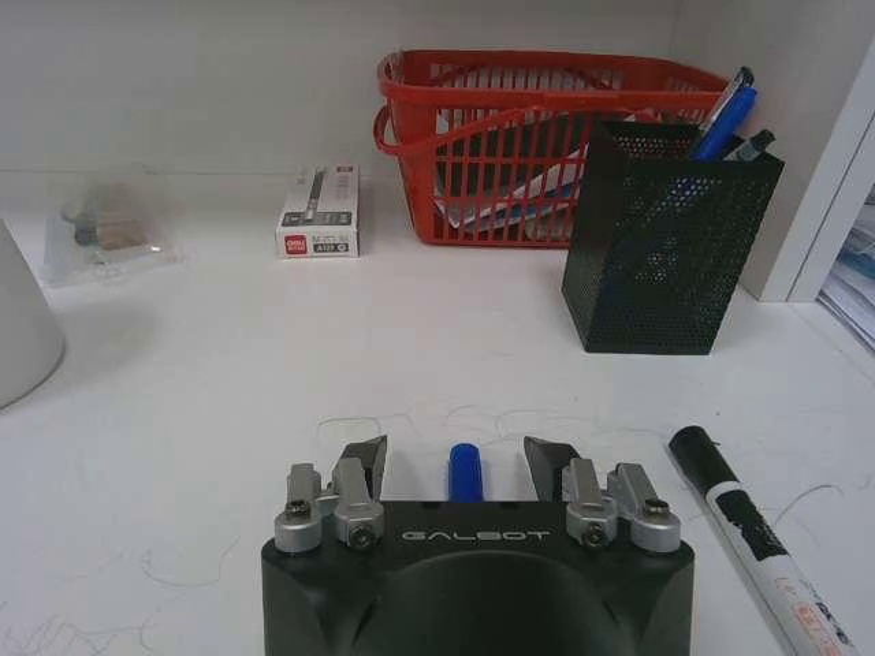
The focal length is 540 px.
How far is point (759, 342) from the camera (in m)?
0.317
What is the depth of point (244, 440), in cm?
24.2
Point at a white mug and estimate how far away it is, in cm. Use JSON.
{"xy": [32, 338], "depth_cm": 26.1}
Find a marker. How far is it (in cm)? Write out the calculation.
Pixel: (797, 607)
Edge pixels: (741, 562), (777, 537)
Size in pixels = √((777 - 741)² + (562 - 537)²) = 44 px
True size ≈ 1.5 cm
Distance from the camera = focal length × true size / size in pixels = 540 × 1.5 / 44 = 18.4 cm
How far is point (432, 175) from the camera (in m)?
0.370
